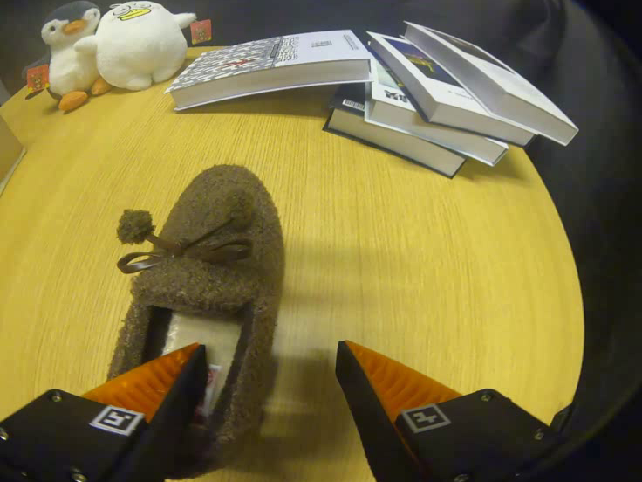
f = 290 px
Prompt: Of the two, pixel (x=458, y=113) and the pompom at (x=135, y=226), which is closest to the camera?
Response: The pompom at (x=135, y=226).

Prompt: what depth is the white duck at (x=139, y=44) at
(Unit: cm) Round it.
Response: Approx. 24 cm.

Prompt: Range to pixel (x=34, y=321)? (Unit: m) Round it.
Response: Approx. 0.14 m.

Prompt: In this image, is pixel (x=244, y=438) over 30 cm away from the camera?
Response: No.

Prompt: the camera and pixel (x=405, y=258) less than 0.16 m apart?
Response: No.

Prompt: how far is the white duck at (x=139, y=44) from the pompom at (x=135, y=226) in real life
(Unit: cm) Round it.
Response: Approx. 37 cm.

